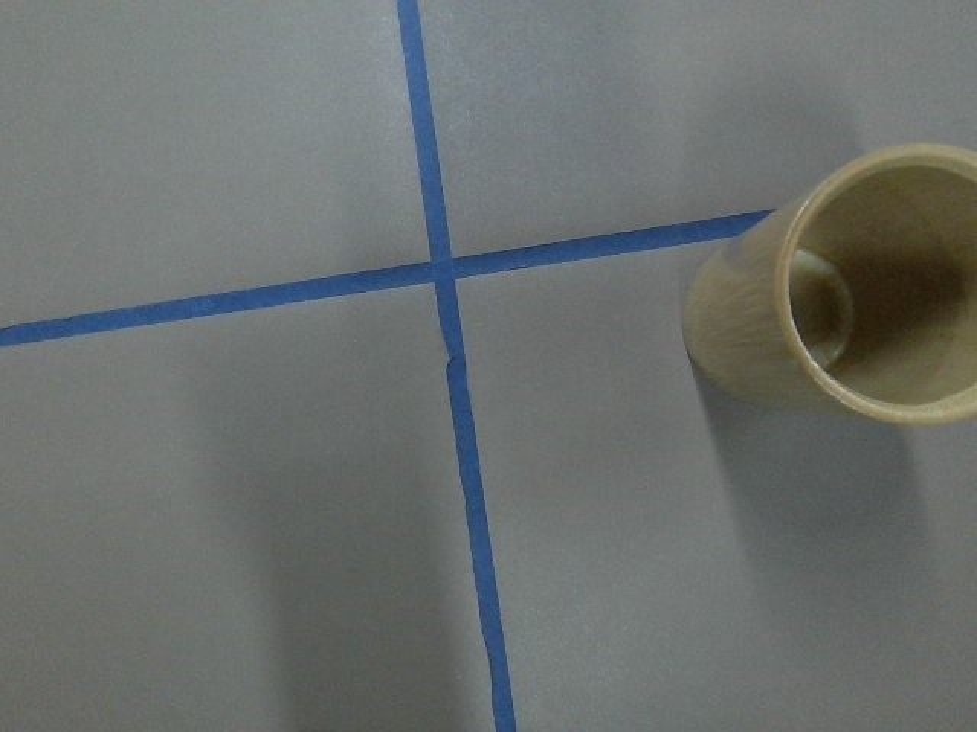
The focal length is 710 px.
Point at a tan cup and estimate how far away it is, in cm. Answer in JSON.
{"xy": [840, 305], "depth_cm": 32.3}
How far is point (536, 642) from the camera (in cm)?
33.8
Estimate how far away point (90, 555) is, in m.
0.349
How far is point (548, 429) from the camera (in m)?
0.338
